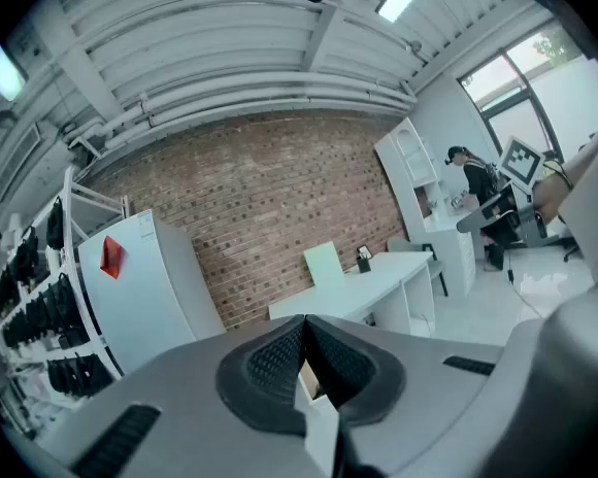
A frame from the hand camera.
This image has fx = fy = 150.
Operator: What's the range from the camera to pixel (323,128)?
Robot: About 1.53 m.
Operator: Is the gap between the camera and pixel (214,194) smaller than 0.5 m? Yes or no?
Robot: No.
Operator: What's the camera depth reading for pixel (291,205)?
Robot: About 1.34 m.
Operator: Checking: how far is pixel (307,188) from my camera right now?
Robot: About 1.40 m.
